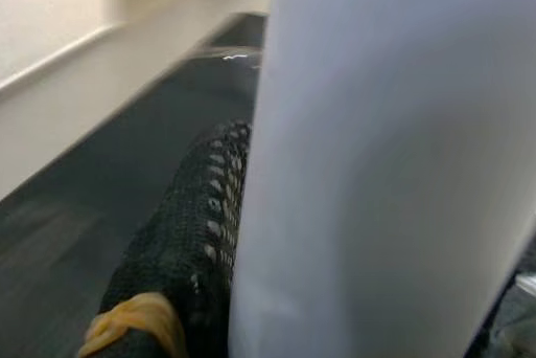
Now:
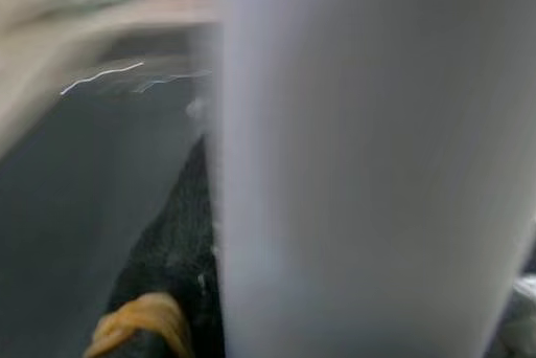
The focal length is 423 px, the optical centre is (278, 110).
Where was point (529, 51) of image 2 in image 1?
out of view
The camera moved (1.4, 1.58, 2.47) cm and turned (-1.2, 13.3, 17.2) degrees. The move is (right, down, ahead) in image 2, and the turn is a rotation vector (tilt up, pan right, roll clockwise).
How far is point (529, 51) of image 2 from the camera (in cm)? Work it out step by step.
Same point in image 1: out of view, so can't triangulate
Depth by eye ≈ 5.0 cm
